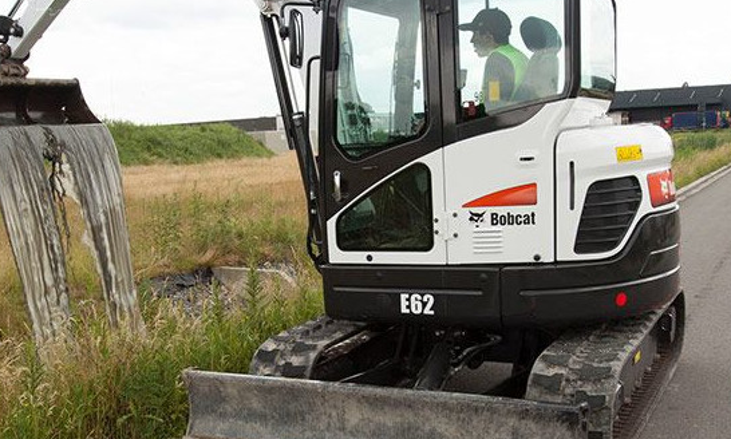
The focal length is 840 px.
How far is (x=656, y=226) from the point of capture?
5.01 m

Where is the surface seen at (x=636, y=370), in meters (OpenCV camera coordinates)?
(1.64, 0.91, 5.17)

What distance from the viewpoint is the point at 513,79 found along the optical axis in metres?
4.71

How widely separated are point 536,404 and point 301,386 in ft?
4.14

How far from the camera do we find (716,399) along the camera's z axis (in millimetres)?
6145

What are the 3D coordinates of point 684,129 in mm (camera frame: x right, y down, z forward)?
(29020, -8237, 77538)

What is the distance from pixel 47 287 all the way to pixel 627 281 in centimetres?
436

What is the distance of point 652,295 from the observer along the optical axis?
501 cm

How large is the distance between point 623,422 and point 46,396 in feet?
11.2

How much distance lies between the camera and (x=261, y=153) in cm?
5780

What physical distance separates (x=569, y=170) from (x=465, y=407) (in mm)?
1410

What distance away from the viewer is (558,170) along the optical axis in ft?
15.2

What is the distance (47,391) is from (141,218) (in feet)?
28.4

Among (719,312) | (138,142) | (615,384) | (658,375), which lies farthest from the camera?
(138,142)

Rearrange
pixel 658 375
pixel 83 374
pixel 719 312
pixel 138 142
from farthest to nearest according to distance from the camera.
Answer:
pixel 138 142
pixel 719 312
pixel 658 375
pixel 83 374

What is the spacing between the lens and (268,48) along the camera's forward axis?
628cm

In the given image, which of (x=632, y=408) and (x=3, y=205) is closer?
(x=632, y=408)

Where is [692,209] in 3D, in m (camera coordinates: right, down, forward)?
(7.27, -0.23, 18.96)

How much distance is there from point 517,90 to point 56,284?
4039 millimetres

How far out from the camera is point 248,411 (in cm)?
469

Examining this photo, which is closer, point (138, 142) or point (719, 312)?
point (719, 312)

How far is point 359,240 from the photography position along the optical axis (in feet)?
16.8

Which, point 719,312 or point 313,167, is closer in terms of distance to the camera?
point 313,167
